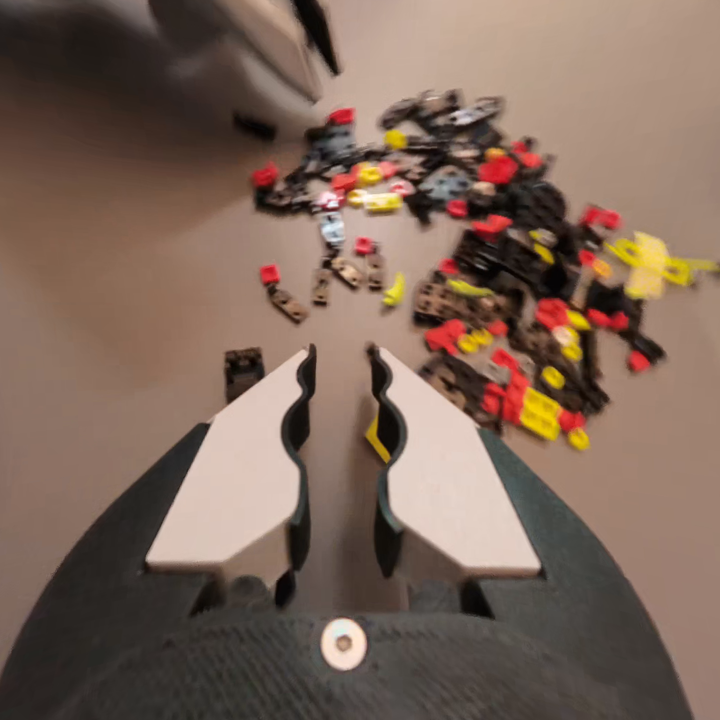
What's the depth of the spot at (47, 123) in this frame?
18.5 cm
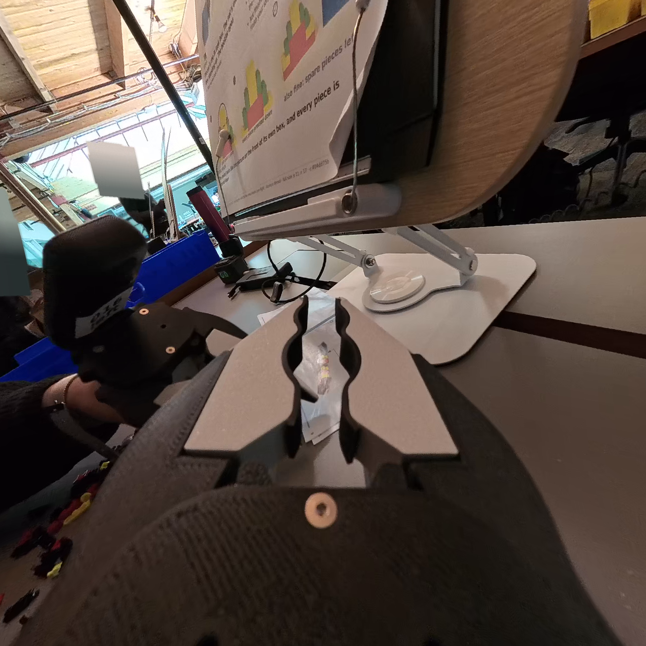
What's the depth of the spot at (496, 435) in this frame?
6.8 cm
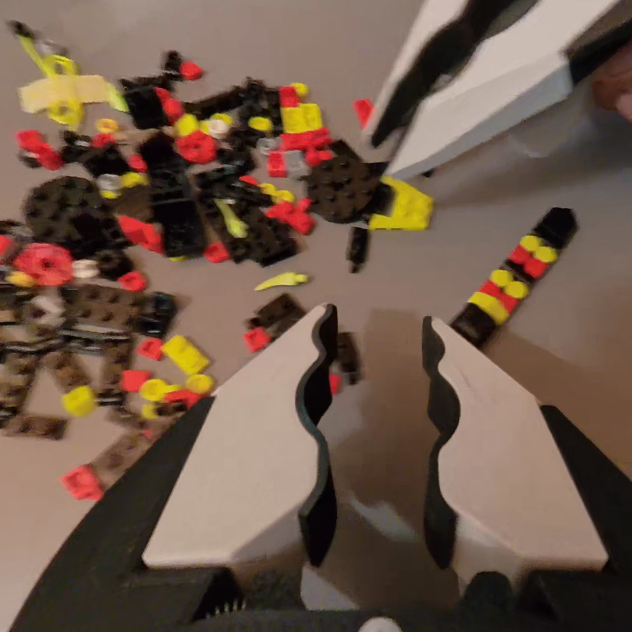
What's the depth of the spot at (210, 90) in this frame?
23.0 cm
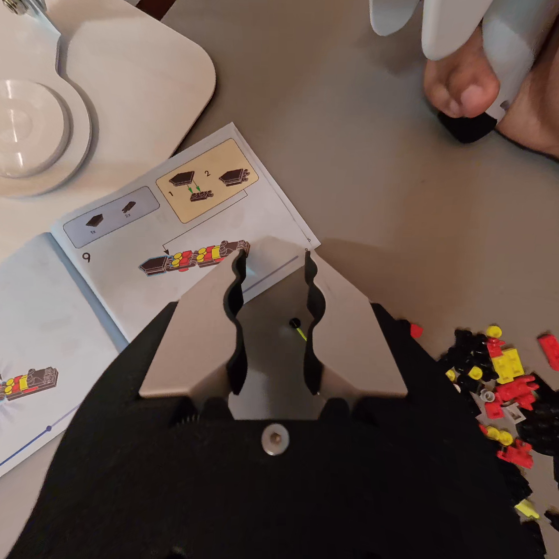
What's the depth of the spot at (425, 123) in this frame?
16.3 cm
